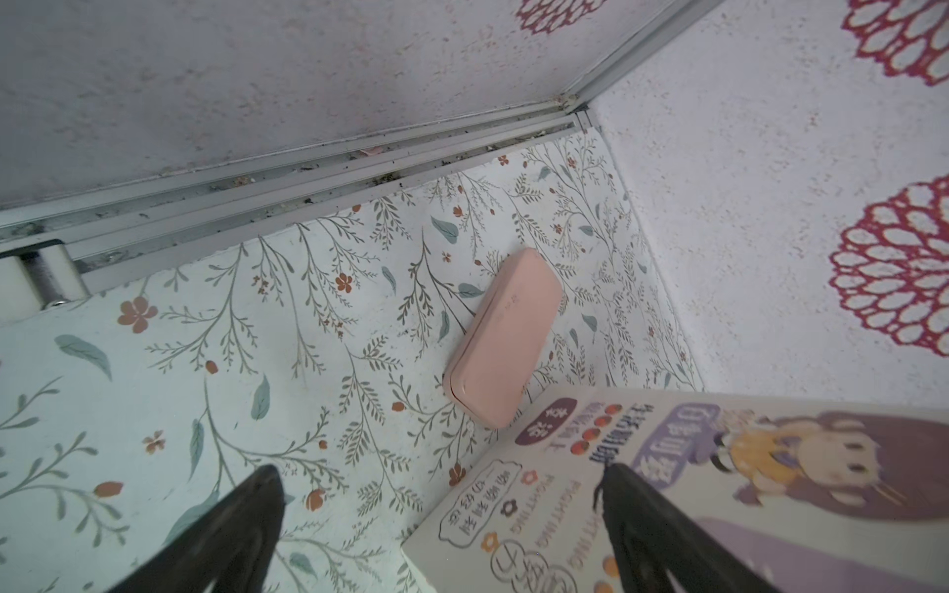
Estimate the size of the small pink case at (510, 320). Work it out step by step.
Real size: about 16.3 cm
Endpoints: (470, 416), (539, 254)
Size in pixels = sqrt((539 - 470)^2 + (416 - 254)^2) = 176 px
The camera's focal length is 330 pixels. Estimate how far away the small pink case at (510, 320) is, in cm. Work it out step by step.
Distance = focal length * real size / size in pixels = 330 * 16.3 / 176 = 30.6 cm
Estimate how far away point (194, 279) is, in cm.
21.1
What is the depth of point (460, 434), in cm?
29.3
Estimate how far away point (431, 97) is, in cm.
34.6
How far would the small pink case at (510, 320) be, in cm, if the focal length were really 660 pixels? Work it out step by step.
Distance = focal length * real size / size in pixels = 660 * 16.3 / 176 = 61.1 cm
